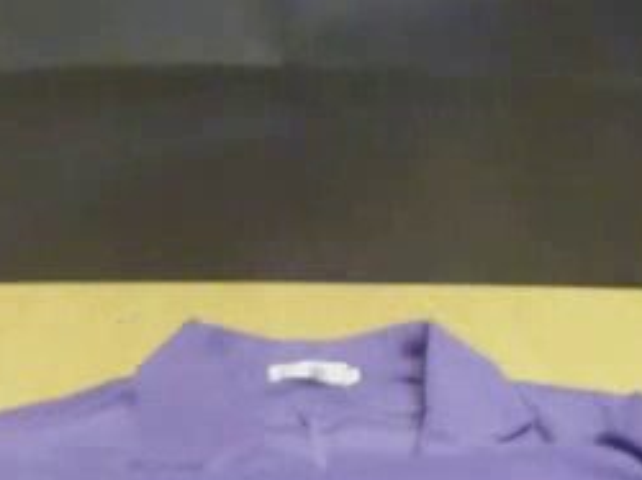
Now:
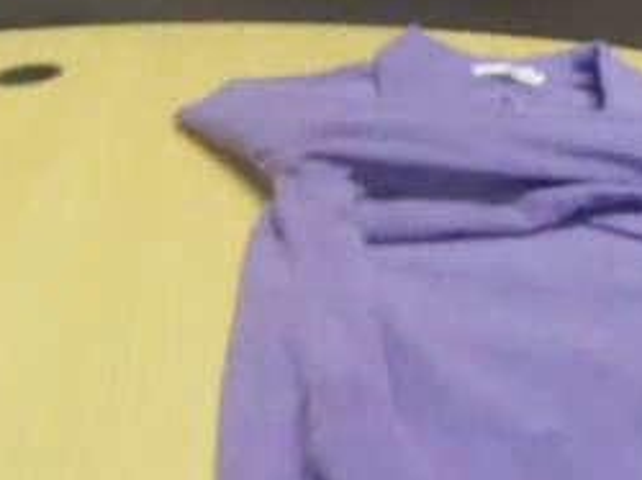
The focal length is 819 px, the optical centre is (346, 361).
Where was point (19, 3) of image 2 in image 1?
out of view
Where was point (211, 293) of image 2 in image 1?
out of view
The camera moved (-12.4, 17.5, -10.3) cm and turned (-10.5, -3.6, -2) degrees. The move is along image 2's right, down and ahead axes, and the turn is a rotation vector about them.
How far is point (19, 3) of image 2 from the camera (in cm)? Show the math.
Match in image 1: out of view, so can't triangulate
Depth ≈ 77.8 cm
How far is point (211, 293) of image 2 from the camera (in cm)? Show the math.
Match in image 1: out of view, so can't triangulate
Depth ≈ 36.6 cm
